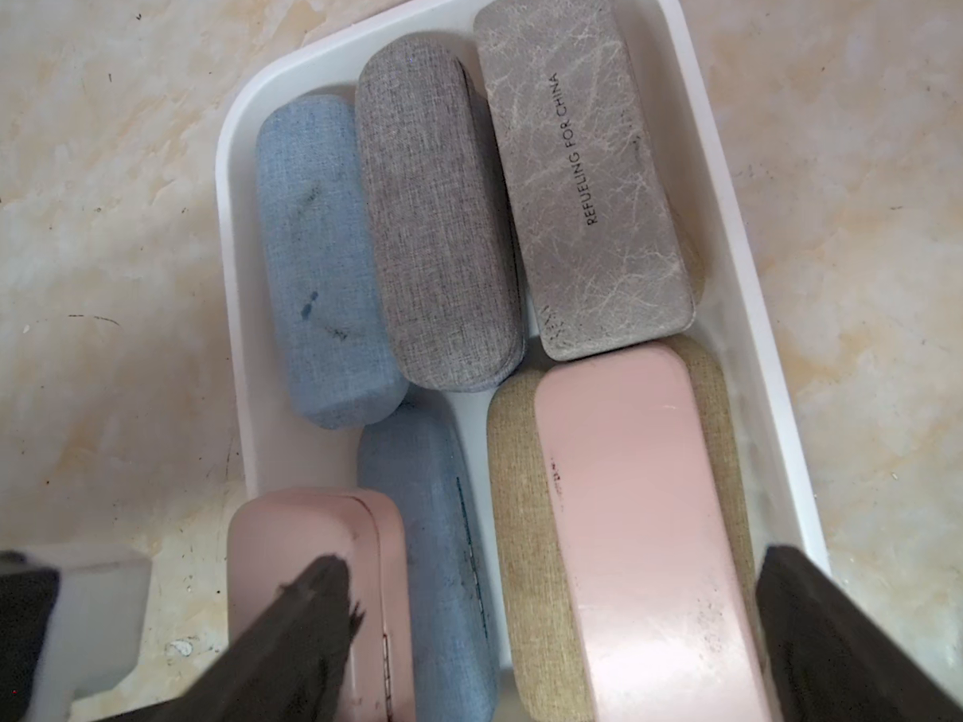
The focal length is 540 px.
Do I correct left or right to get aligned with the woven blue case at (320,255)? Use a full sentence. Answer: To bring the tool in line with the woven blue case at (320,255), nudge it left.
